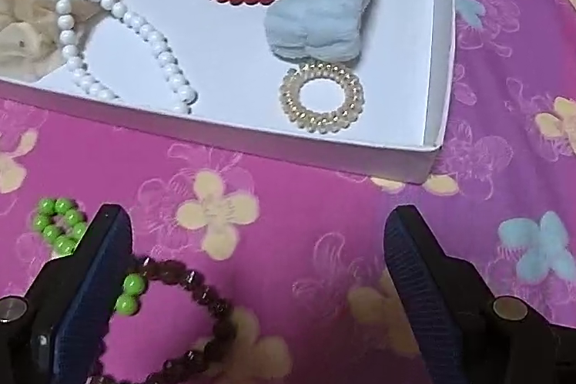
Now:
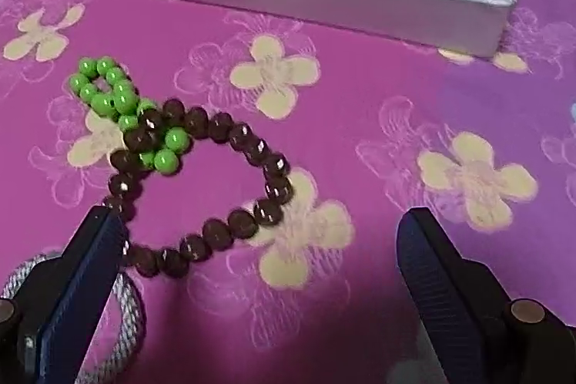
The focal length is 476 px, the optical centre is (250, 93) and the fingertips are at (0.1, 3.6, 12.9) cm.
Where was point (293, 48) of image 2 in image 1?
[233, 185]
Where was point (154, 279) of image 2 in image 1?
out of view
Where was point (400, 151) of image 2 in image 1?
[332, 287]
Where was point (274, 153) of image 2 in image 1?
[219, 298]
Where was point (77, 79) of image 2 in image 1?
[39, 219]
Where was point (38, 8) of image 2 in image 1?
out of view
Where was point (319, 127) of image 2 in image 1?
[259, 268]
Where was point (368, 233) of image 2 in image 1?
[304, 361]
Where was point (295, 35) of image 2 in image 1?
[235, 170]
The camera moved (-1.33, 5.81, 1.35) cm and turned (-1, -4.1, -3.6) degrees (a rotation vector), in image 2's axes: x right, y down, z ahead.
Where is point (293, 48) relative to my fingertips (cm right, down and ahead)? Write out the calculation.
Same point in image 1: (233, 185)
Lens distortion: small
Corrected for the turn = (233, 185) rotated by (1, 4.1, 3.6) degrees = (262, 176)
Disparity in y = 176 - 48 = 128 px
Pixels from centre = 176 - 93 = 83 px
Depth = (focal length × move down - pixels from centre × move ahead) / disparity = (476 × 5.81 - 83 × 1.35) / 128 = (2765.56 - 112.05) / 128 = 2653.51 / 128 = 20.7 cm
Right of the camera = (x - centre x) × depth / focal length = (293 - 250) × 20.7 / 476 = 1.9 cm
Down from the camera = (y - centre y) × depth / focal length = (48 - 93) × 20.7 / 476 = -2.0 cm
Offset = (right, down, depth) - fingertips = (1.9, -2.0, 20.7) - (0.1, 3.6, 12.9) = (1.8, -5.6, 7.8) cm
Is that point where the fingertips would close? no
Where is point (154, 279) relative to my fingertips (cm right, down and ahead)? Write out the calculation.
Same point in image 1: out of view, so can't triangulate
Depth ≈ 15.2 cm
Right of the camera ≈ -3.3 cm
Down from the camera ≈ 6.4 cm
Offset = (right, down, depth) - fingertips = (-3.3, 6.4, 15.2) - (0.1, 3.6, 12.9) = (-3.4, 2.8, 2.3) cm
Is that point where the fingertips would close? no
